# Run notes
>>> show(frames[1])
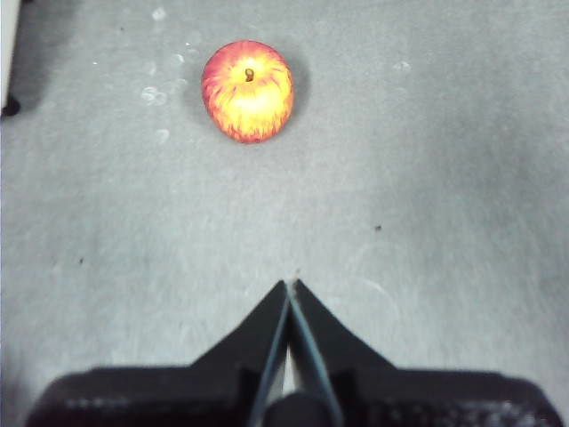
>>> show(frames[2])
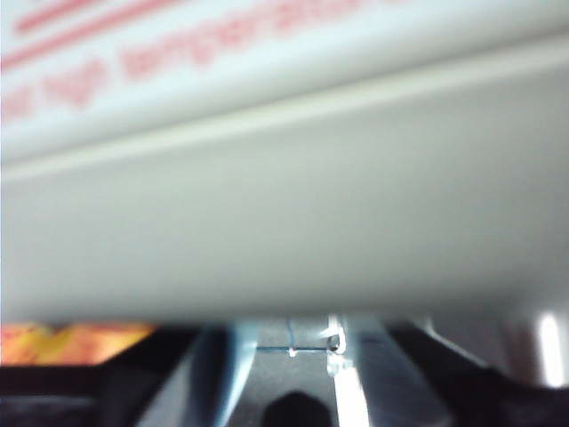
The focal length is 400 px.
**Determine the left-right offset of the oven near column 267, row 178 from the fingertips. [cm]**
left: 0.5 cm

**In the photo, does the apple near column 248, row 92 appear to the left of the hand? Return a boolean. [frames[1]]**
true

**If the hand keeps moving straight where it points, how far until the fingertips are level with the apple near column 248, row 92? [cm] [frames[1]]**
around 20.5 cm

